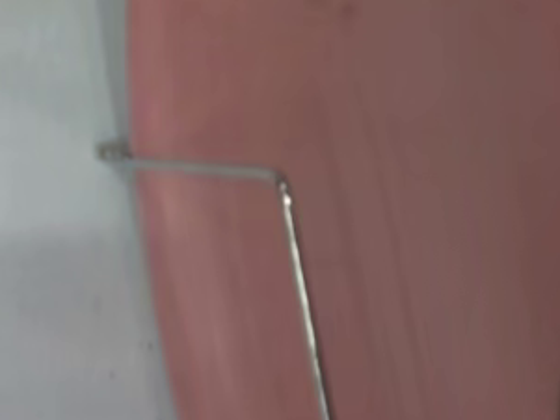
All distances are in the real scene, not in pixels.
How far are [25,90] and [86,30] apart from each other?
21 millimetres

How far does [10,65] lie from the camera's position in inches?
10.51

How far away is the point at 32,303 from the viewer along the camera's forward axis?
266mm

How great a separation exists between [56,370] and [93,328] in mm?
13

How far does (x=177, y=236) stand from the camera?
260 mm

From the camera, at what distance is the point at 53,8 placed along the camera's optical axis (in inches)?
10.66

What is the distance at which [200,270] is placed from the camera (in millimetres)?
256

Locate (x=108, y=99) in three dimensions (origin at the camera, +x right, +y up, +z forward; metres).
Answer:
(-0.041, 0.027, 0.274)

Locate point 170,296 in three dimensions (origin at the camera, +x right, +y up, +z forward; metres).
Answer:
(-0.026, -0.020, 0.267)

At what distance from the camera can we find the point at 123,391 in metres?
0.27

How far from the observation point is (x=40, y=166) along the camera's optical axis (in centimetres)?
26.8

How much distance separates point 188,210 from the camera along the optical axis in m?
0.25

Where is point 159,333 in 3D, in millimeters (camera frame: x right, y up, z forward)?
(-29, -30, 275)

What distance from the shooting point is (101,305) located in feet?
0.89
